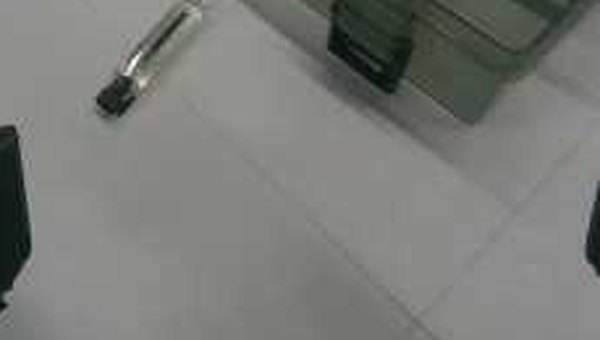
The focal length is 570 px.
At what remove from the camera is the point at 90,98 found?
18.3 centimetres

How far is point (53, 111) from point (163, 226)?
56 mm

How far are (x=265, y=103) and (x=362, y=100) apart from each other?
31mm

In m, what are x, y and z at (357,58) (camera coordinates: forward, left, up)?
(0.175, -0.017, 0.034)

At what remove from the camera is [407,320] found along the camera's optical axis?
6.24 inches

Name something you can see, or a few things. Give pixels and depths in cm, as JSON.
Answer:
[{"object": "vial", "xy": [153, 48], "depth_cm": 18.3}]

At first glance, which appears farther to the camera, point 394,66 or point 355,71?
point 355,71

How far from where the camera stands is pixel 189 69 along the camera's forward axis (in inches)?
7.40

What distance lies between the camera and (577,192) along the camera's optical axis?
173 millimetres

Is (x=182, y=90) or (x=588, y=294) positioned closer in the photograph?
(x=588, y=294)

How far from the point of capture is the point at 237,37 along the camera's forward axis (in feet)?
0.634

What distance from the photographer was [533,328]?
159 millimetres

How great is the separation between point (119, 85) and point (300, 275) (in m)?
0.082

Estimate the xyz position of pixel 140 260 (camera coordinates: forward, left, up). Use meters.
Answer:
(0.163, 0.046, -0.026)

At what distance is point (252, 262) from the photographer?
0.536 ft

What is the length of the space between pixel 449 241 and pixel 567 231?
0.033 meters

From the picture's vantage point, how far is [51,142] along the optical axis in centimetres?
17.7
